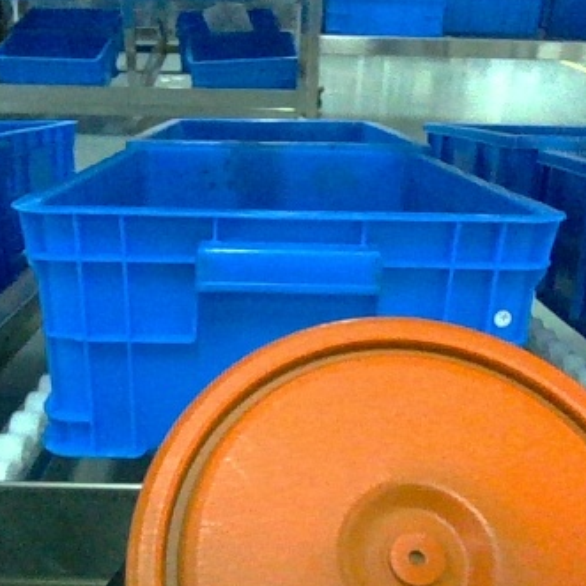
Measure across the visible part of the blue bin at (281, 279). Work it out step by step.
True size ≈ 29.8 cm
Opposite edges: (44, 310), (549, 246)
Apparent size = √((549 - 44)² + (310 - 246)²) = 509 px
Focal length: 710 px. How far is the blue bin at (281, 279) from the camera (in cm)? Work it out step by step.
Distance from the camera = focal length · true size / apparent size = 710 · 29.8 / 509 = 41.6 cm
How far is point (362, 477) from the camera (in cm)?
6.5
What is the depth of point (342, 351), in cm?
6.7
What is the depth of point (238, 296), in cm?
41.0
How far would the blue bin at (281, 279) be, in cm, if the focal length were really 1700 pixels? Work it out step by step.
Distance from the camera = focal length · true size / apparent size = 1700 · 29.8 / 509 = 99.5 cm
